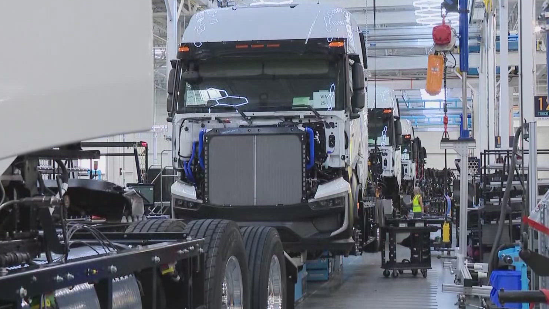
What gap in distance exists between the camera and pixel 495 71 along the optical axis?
48.7 feet

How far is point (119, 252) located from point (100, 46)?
130cm

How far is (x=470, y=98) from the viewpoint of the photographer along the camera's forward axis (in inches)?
1257

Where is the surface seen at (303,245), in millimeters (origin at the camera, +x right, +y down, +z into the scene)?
(313, 990, 7769)

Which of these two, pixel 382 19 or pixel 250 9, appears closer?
pixel 250 9

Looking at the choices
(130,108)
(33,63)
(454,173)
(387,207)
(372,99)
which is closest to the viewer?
(33,63)

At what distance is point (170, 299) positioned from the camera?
383cm

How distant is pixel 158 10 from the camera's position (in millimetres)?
20552

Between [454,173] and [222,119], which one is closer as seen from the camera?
[222,119]

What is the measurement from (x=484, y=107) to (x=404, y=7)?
3058 mm

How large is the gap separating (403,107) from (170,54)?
24047 mm

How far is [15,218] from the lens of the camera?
8.19ft

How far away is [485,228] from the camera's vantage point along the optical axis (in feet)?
29.3

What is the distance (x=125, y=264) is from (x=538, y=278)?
3.59m

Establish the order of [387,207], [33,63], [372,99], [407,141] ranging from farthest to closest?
[407,141] → [372,99] → [387,207] → [33,63]

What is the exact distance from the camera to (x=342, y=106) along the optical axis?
25.4ft

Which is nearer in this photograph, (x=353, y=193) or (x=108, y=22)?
(x=108, y=22)

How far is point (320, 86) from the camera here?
25.8 ft

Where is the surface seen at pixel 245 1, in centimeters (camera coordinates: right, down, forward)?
(-67, -357, 1657)

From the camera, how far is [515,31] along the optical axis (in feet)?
64.6

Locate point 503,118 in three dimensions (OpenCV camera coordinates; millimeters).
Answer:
(3920, -608, 12183)

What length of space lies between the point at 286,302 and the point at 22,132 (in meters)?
4.01

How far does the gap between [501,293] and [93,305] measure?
1.65m
